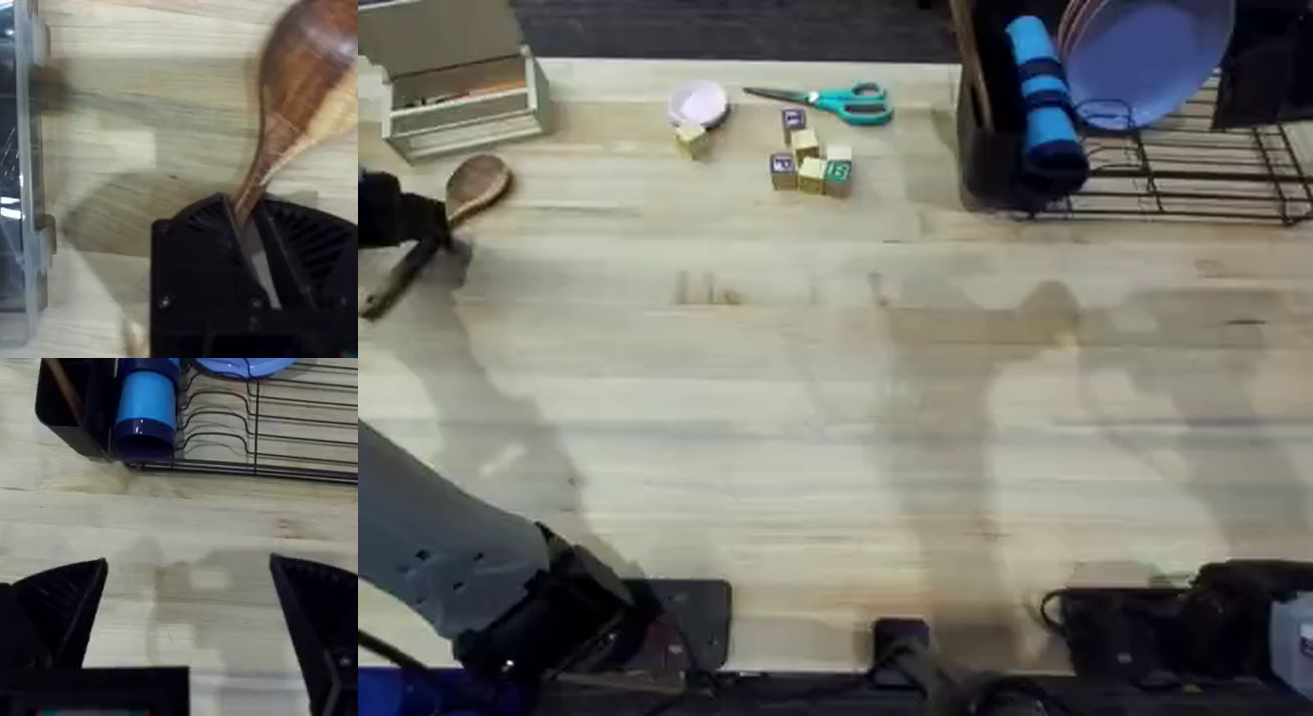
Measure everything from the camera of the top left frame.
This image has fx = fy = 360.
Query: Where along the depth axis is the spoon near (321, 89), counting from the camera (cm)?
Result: I'd say 20 centimetres.
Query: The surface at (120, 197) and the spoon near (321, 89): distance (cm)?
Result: Around 12 centimetres.
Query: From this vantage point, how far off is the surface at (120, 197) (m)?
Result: 0.20 metres.
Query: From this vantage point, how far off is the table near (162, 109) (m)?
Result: Maybe 0.20 metres.
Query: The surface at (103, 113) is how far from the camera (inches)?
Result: The camera is 8 inches from the surface at (103, 113).
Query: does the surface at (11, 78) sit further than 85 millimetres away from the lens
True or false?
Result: true
